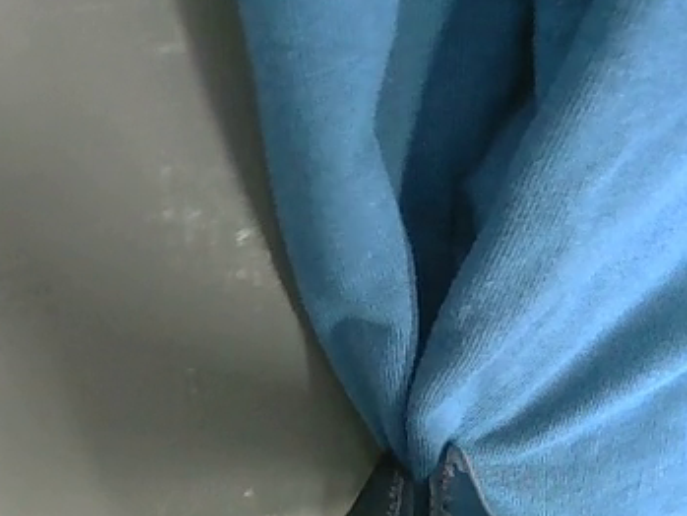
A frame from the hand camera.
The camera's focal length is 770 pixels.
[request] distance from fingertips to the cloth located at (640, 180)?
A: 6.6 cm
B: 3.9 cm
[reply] A
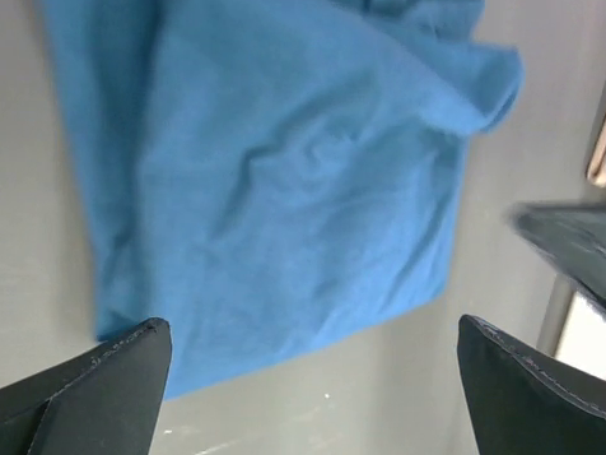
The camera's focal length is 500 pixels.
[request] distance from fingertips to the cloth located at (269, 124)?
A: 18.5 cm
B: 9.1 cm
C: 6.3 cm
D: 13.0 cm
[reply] D
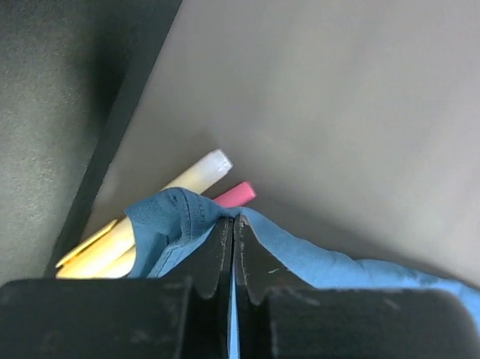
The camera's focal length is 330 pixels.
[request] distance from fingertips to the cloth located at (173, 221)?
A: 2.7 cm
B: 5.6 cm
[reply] A
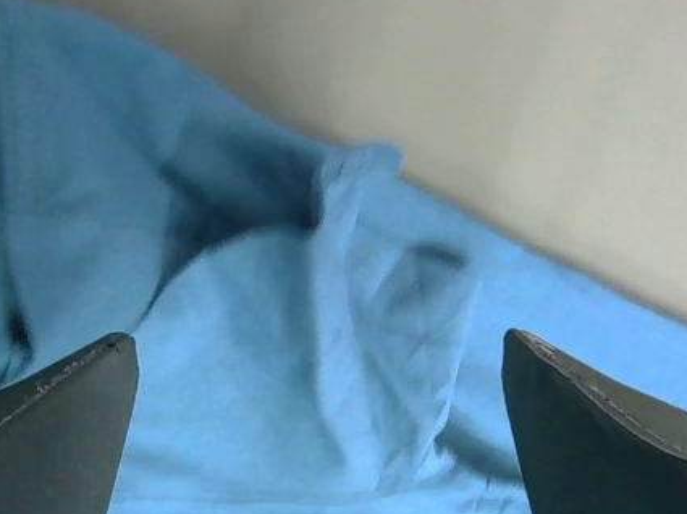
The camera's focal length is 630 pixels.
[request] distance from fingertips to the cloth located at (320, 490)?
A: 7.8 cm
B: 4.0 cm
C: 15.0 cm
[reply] C
